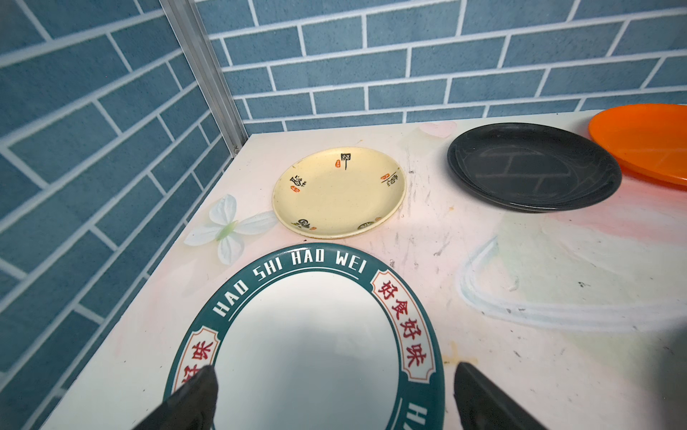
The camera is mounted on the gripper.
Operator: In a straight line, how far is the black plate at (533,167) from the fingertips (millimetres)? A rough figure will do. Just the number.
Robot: 301
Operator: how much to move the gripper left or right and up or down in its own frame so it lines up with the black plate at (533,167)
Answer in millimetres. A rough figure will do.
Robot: right by 222, then up by 31
